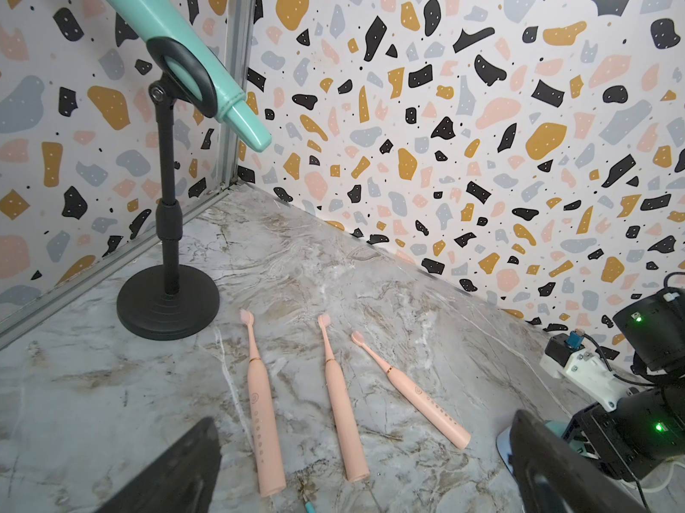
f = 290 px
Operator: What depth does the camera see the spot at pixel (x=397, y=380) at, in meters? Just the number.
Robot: 0.409
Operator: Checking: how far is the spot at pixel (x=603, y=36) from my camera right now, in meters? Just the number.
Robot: 0.434
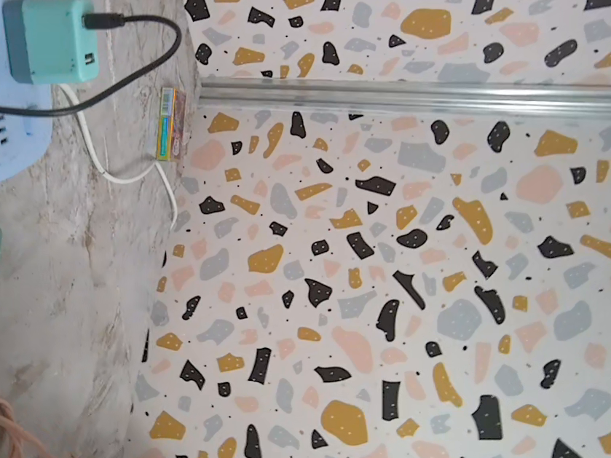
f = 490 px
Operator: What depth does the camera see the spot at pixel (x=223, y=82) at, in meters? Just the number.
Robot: 0.879
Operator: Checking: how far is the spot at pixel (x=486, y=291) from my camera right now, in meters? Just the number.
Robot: 0.834
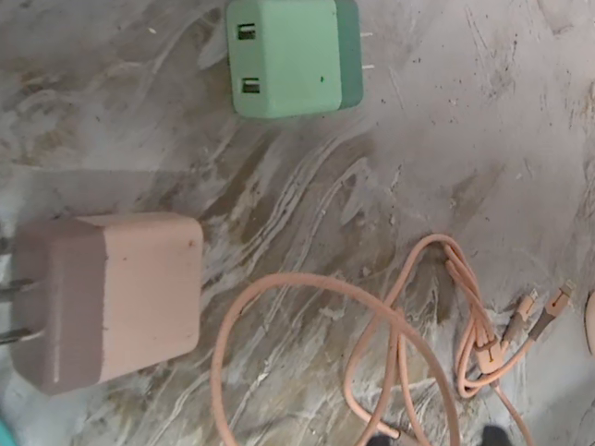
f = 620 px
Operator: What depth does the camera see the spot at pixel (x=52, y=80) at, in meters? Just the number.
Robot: 0.196
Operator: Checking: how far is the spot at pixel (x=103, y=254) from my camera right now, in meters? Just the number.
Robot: 0.187
